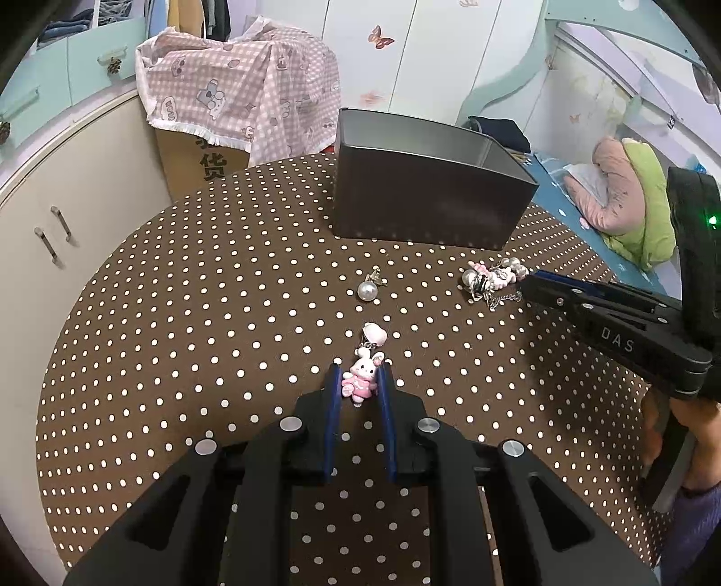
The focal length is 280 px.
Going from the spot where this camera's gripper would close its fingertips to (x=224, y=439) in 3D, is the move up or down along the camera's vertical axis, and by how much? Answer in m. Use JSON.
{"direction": "down", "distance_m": 0.027}

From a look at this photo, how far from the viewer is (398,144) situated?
0.220m

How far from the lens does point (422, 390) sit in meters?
0.133

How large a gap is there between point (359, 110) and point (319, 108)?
37.24 inches

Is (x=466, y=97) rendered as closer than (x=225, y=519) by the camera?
No

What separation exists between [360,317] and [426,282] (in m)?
0.052

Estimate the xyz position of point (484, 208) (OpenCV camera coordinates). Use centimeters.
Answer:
(8.6, -6.6, 17.5)

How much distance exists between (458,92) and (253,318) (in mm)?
1573

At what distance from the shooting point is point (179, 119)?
1.805 feet

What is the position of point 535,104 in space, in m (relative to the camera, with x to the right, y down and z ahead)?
(0.986, -1.126, 1.053)

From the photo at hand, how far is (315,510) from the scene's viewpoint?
0.092 meters

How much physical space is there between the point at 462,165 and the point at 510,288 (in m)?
0.096

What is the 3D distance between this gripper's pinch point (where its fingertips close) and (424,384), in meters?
0.033

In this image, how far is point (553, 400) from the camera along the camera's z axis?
13.6cm

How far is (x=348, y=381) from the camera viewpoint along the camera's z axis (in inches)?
4.92

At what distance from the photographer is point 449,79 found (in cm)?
104.2

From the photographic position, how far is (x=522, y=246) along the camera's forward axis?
224 millimetres

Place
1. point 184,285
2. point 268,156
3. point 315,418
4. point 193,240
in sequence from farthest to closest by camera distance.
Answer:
point 268,156 > point 193,240 > point 184,285 > point 315,418

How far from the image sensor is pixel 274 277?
0.162 metres

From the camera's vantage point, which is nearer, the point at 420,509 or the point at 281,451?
the point at 281,451

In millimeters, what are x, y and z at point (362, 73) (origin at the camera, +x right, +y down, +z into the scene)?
(3, -1145, 1048)

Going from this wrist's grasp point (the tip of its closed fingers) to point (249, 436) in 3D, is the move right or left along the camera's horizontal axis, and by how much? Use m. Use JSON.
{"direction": "left", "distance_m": 0.050}

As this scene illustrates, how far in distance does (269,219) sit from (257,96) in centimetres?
61.2

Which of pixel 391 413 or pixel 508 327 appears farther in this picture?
pixel 508 327

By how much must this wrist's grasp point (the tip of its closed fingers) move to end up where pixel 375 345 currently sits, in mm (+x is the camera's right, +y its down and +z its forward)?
(7, -13, 11)

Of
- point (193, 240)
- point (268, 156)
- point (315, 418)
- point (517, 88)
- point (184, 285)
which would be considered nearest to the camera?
point (315, 418)

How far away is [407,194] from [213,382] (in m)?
0.155
